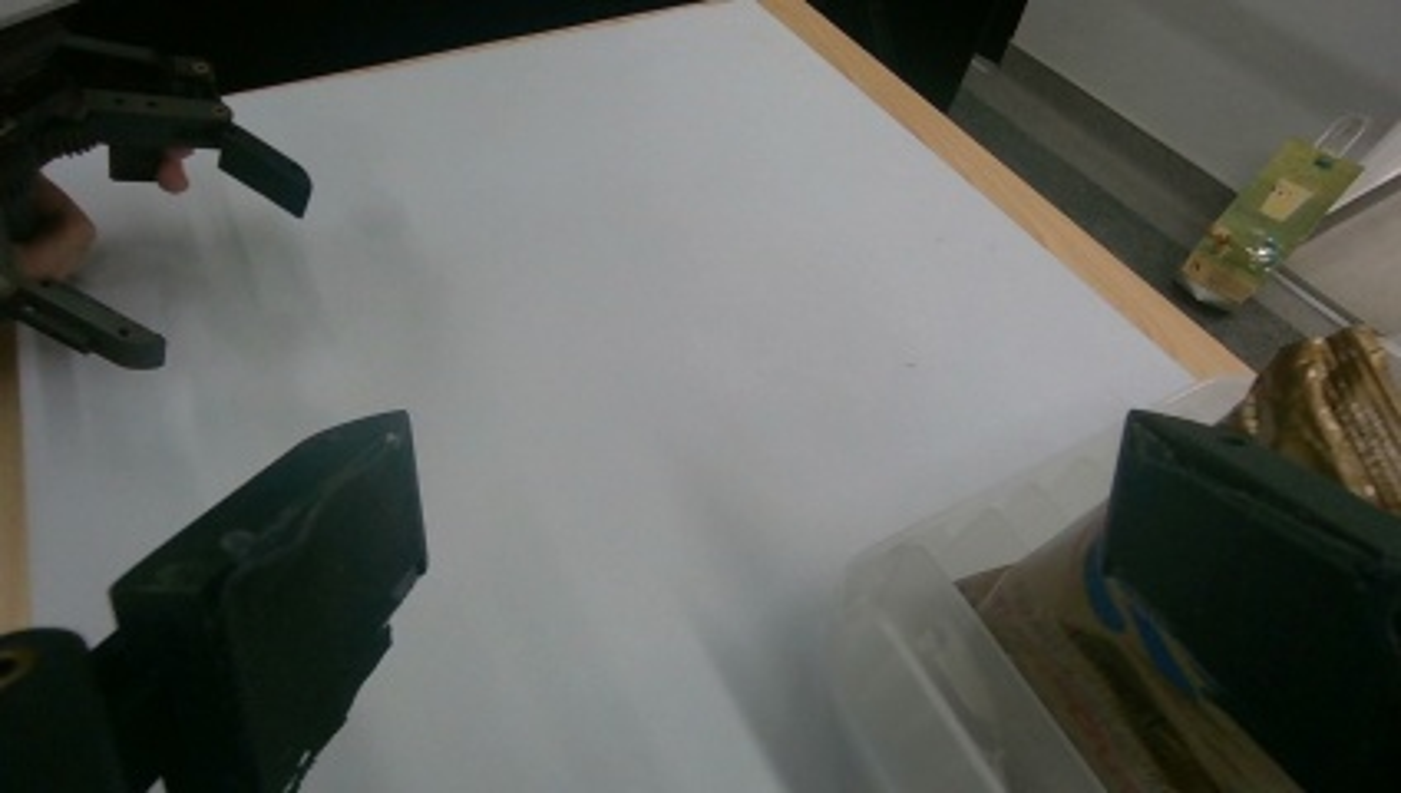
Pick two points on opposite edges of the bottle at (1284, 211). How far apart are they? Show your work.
Real size ~ 12.5 cm
Endpoints: (1253, 182), (1308, 234)
Apparent size = sqrt((1308 - 1253)**2 + (234 - 182)**2) = 76 px
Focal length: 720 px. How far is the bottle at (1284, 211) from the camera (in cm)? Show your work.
Distance from the camera = focal length * real size / apparent size = 720 * 12.5 / 76 = 118.4 cm
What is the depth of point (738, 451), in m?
0.324
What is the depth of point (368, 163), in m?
0.416
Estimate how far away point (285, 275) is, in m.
0.362
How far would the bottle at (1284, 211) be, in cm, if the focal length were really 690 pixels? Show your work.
Distance from the camera = focal length * real size / apparent size = 690 * 12.5 / 76 = 113.5 cm
